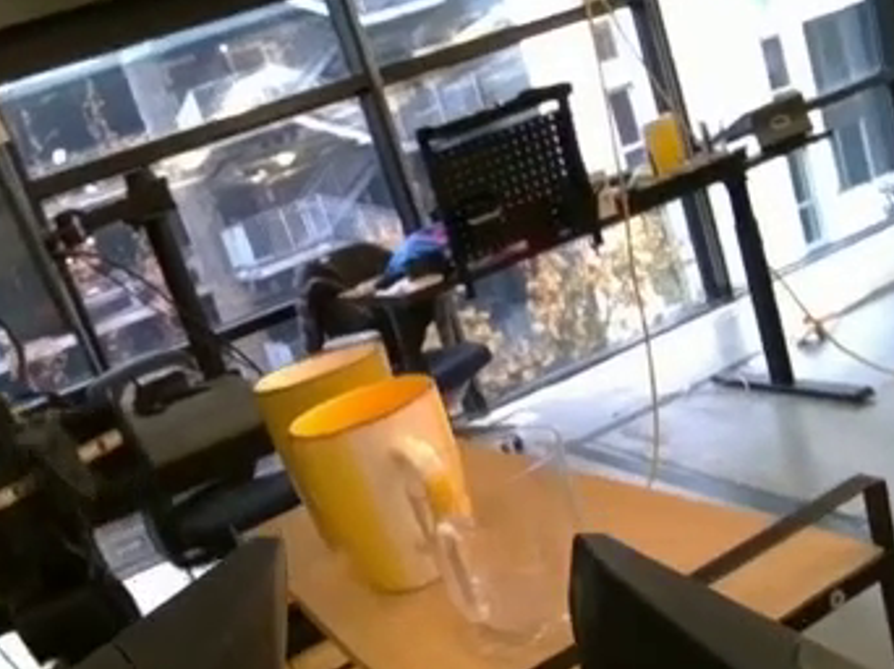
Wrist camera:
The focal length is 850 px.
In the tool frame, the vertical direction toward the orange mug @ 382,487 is down.
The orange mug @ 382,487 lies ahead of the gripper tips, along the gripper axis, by 12.1 in.
